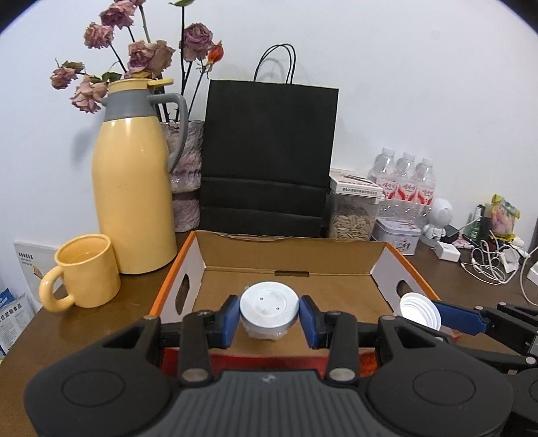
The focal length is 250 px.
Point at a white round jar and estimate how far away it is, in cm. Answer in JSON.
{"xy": [269, 312], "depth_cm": 14.9}
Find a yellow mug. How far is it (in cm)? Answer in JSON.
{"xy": [86, 271], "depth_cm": 26.7}
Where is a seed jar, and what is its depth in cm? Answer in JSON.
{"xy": [353, 212], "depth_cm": 49.9}
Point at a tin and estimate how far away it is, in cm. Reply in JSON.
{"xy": [397, 234], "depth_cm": 50.2}
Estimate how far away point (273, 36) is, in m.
0.432
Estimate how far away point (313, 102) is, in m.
0.410
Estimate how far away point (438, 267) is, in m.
0.486
